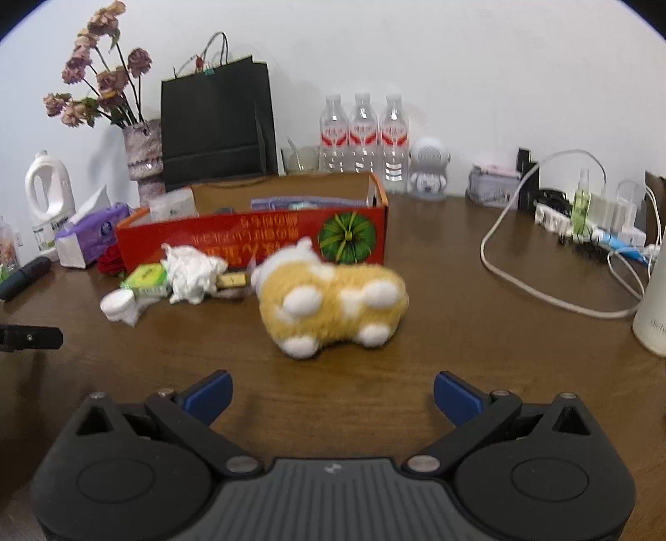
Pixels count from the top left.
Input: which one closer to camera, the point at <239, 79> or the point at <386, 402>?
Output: The point at <386, 402>
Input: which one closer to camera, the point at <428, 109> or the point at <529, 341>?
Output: The point at <529, 341>
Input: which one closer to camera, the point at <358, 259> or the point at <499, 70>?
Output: The point at <358, 259>
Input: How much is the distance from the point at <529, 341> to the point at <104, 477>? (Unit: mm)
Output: About 272mm
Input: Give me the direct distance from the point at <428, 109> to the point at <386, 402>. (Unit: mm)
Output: About 639mm
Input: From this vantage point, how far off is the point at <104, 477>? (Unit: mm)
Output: About 41mm
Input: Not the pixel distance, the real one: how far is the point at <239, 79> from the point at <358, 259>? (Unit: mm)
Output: About 492mm
